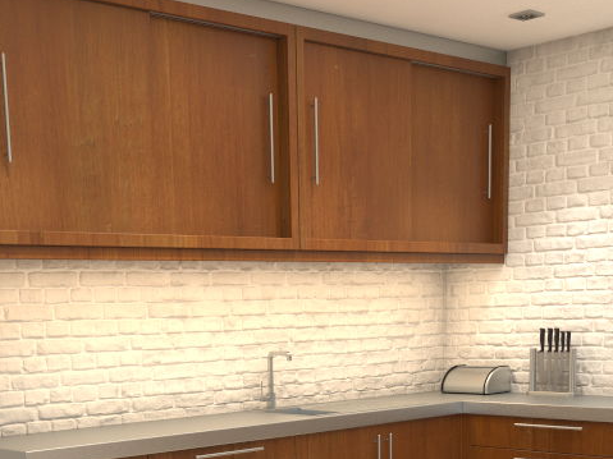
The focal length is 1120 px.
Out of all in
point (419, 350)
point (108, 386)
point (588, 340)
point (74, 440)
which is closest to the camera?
point (74, 440)

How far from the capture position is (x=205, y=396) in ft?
18.5

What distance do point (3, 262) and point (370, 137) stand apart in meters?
2.03

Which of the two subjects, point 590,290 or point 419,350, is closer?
point 590,290

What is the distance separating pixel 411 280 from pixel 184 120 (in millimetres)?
2124

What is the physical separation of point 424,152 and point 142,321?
1873mm

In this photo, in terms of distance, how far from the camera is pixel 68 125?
4722 millimetres

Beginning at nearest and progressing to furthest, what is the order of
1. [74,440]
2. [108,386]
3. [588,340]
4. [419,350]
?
[74,440] < [108,386] < [588,340] < [419,350]

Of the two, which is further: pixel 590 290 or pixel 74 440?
pixel 590 290

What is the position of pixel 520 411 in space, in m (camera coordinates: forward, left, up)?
(5.84, -1.12, -0.92)

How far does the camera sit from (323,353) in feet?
20.5

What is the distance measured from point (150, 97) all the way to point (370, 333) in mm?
2150

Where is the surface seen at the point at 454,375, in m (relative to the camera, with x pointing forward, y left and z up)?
(6.67, -0.88, -0.84)

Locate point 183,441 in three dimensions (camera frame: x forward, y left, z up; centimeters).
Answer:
(475, 53, -89)

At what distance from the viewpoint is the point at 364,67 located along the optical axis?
5979 millimetres

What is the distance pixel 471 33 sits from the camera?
6366mm

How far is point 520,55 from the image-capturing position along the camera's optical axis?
266 inches

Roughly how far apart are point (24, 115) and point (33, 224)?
16.2 inches

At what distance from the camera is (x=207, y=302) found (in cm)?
571

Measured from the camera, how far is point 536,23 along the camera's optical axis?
621 centimetres

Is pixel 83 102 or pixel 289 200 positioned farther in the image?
pixel 289 200

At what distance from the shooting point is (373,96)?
602 centimetres

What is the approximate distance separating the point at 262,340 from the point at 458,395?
1.27 metres
